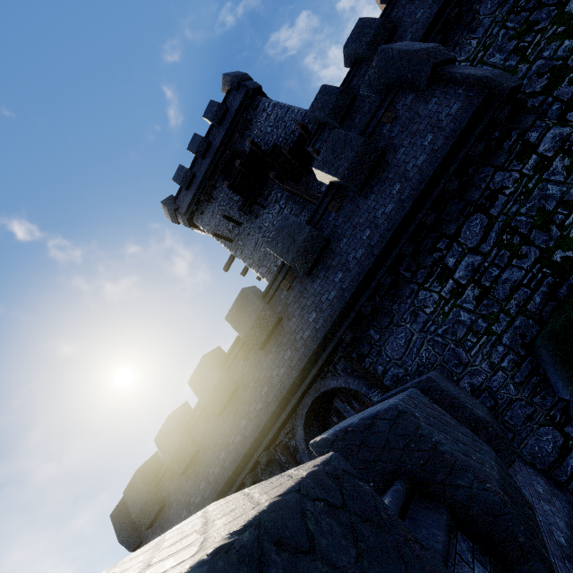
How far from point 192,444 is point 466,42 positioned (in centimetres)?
1836

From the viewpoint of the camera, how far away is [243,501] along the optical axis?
172 centimetres

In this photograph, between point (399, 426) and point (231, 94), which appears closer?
point (399, 426)

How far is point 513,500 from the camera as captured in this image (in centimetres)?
293

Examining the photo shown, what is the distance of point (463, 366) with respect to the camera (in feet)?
23.3

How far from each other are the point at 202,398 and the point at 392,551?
998 centimetres

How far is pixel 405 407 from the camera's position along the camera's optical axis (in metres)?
3.38

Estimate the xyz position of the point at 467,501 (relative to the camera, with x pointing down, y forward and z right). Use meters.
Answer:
(2.12, 2.82, 1.78)

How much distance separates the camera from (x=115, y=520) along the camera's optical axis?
40.0 ft

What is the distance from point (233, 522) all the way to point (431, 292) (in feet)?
25.3

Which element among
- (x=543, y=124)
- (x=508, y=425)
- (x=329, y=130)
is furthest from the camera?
(x=329, y=130)

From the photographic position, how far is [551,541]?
11.8ft

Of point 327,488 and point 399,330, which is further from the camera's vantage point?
point 399,330

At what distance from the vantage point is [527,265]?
6715 mm

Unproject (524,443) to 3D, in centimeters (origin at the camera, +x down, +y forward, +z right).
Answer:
(345, 629, 522)

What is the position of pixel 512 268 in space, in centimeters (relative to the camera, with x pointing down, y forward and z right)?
(-44, 686, 542)

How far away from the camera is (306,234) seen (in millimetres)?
9008

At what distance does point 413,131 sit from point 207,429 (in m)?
12.1

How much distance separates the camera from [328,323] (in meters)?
8.71

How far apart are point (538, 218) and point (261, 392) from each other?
8983 mm

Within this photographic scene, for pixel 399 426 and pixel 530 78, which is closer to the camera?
pixel 399 426

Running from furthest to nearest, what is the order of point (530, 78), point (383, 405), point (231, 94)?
point (231, 94) → point (530, 78) → point (383, 405)

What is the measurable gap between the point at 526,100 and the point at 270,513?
35.0ft
